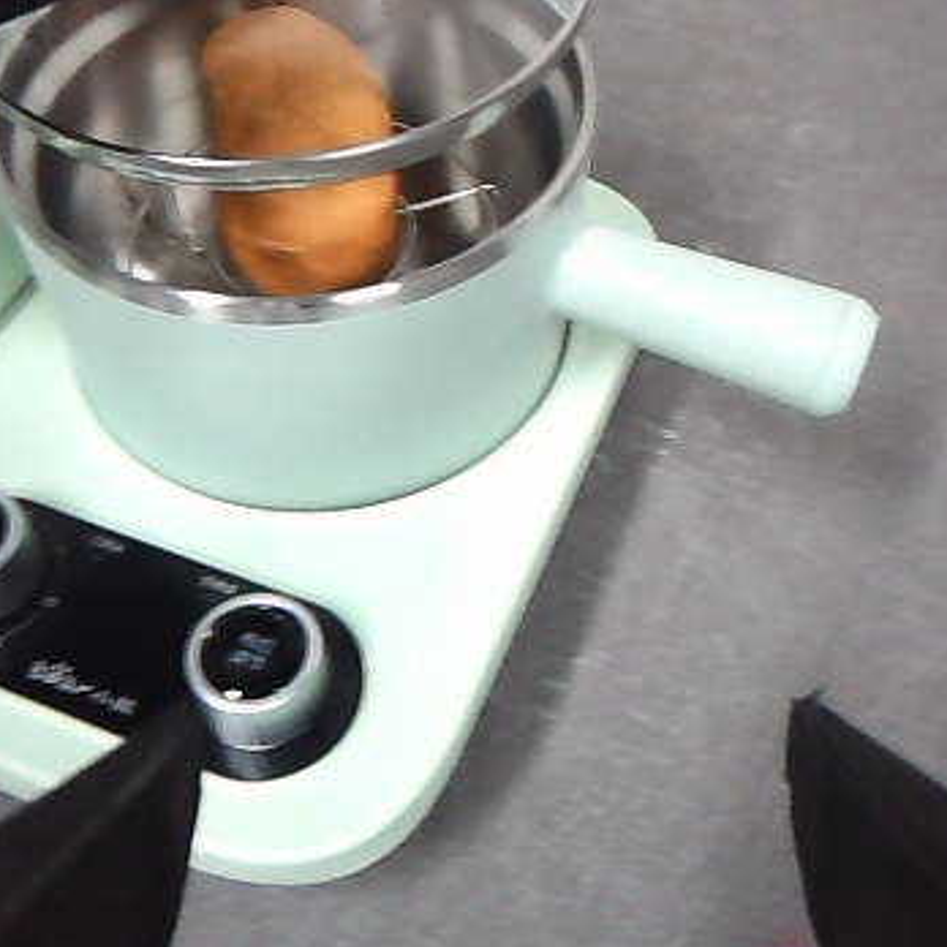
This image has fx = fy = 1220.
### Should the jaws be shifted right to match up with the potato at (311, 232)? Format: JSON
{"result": false}

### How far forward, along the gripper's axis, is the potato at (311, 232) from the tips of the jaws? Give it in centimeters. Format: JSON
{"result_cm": 20.8}

